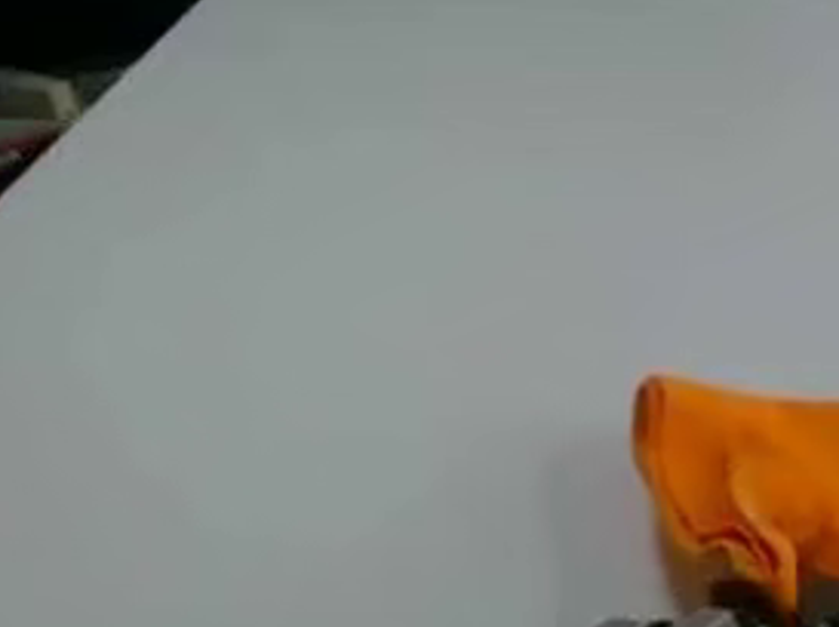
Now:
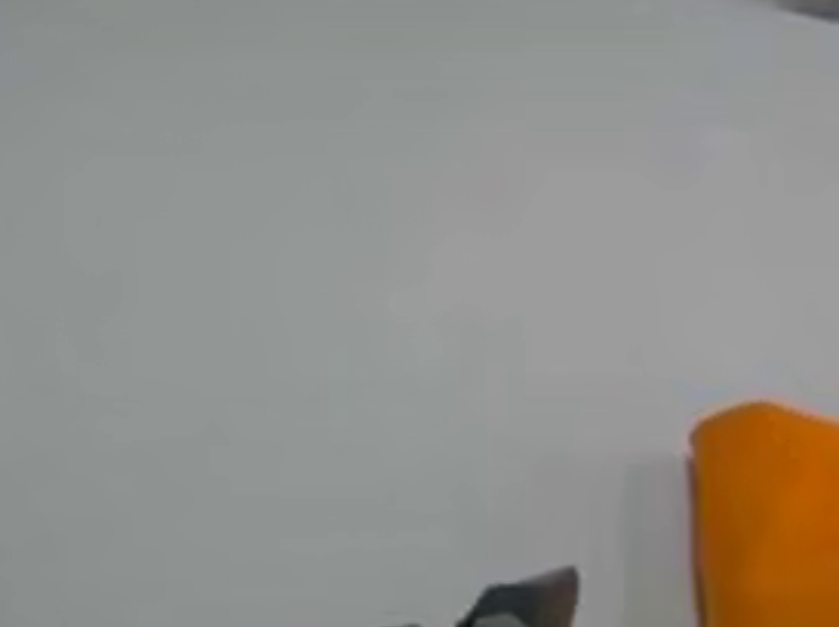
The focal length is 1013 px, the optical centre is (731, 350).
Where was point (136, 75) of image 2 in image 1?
[375, 93]
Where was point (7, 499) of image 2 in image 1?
[270, 367]
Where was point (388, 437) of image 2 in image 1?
[554, 322]
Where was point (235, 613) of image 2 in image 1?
[426, 438]
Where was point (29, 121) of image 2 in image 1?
[297, 130]
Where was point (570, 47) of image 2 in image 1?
[733, 35]
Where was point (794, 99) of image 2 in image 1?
out of view
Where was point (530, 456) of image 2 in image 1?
[673, 332]
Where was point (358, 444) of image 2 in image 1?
[529, 327]
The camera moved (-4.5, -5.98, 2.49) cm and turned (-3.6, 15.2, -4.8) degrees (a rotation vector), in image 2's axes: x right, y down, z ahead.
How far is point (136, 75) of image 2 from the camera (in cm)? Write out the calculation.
Match in image 1: (375, 93)
Lens distortion: small
With the camera's turn undone = (375, 93) rotated by (3.6, -15.2, 4.8) degrees = (53, -65)
Disparity in y = -65 − 75 = -140 px
Pixels from centre = -65 − 350 = -415 px
Depth = (focal length × move down − pixels from centre × move ahead) / disparity = (1013 × (-5.98) − (-415) × 2.49) / (-140) = (-6057.74 − (-1033.35)) / (-140) = -5024.39 / (-140) = 35.9 cm
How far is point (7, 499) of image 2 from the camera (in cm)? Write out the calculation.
Match in image 1: (270, 367)
Lens distortion: too large to triangulate
Depth ≈ 22.3 cm
